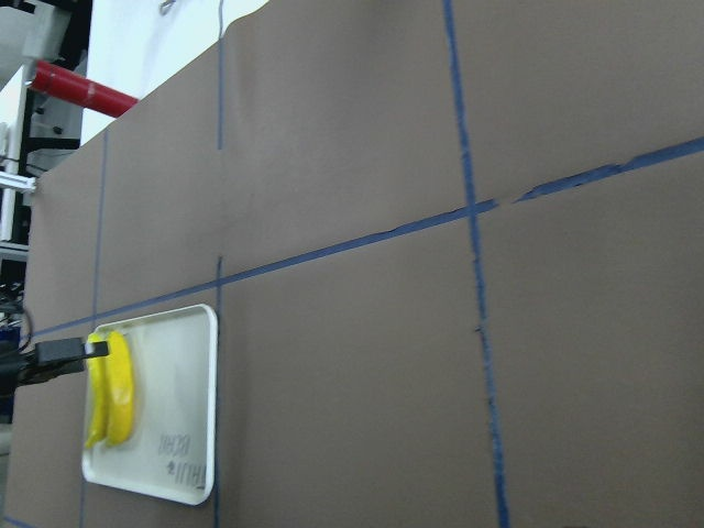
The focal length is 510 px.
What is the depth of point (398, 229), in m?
0.534
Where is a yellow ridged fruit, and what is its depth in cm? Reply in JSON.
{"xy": [118, 362], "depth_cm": 83.4}
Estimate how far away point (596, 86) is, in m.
0.421
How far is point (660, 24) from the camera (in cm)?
39.5
